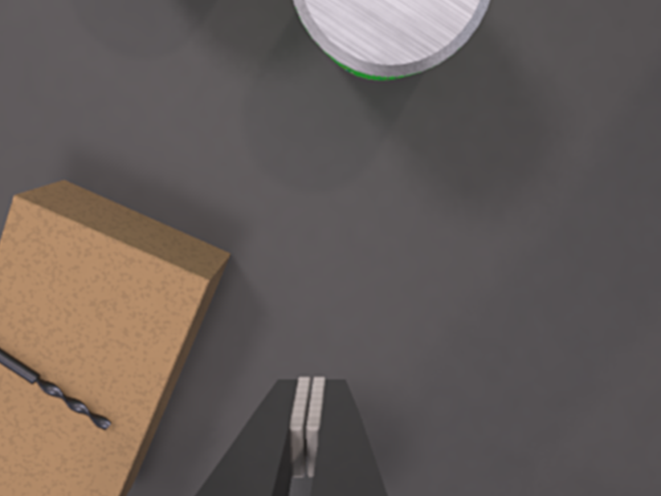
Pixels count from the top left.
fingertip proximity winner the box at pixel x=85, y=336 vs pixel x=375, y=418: box at pixel x=85, y=336
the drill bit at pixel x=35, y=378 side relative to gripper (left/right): left
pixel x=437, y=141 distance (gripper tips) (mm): 229
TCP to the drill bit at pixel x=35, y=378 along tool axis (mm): 164
